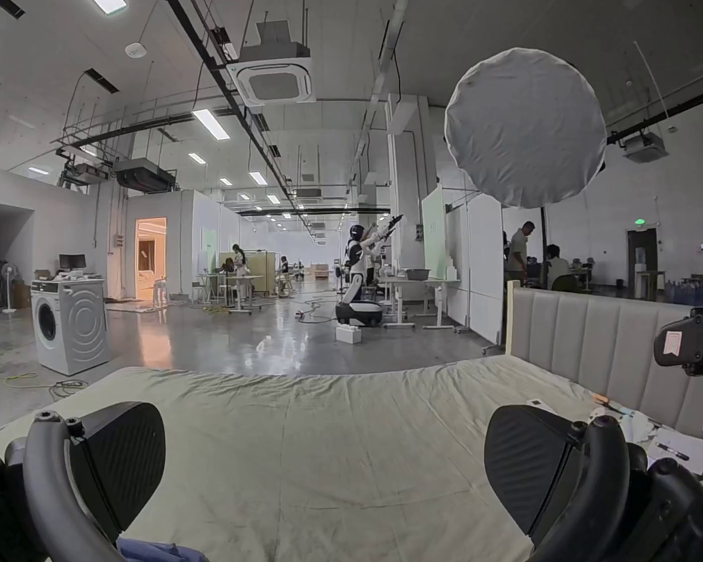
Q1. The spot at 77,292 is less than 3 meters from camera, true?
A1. yes

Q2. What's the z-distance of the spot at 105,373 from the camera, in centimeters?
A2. roughly 184.1 centimeters

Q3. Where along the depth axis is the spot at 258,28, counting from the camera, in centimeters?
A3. roughly 356.6 centimeters

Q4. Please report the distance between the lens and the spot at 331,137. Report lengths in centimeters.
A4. roughly 748.4 centimeters

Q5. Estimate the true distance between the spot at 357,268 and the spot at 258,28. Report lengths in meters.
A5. roughly 4.635 meters

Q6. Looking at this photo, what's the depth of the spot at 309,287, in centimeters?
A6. roughly 740.5 centimeters

